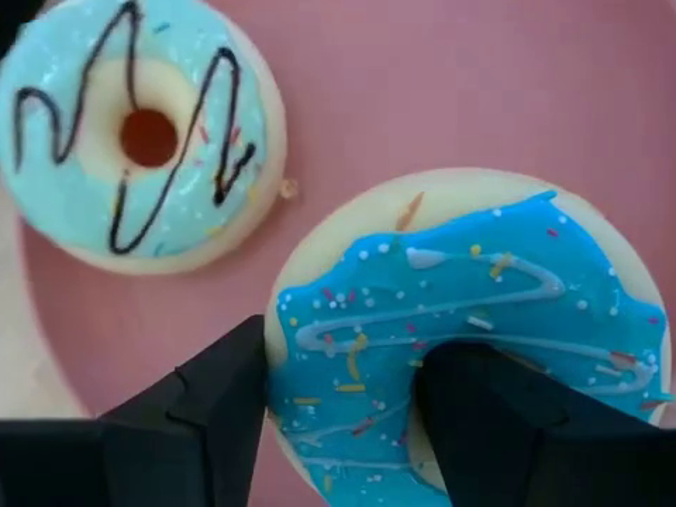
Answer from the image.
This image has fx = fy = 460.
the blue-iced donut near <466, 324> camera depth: 83 millimeters
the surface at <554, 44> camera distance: 142 millimeters
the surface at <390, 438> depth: 93 millimeters
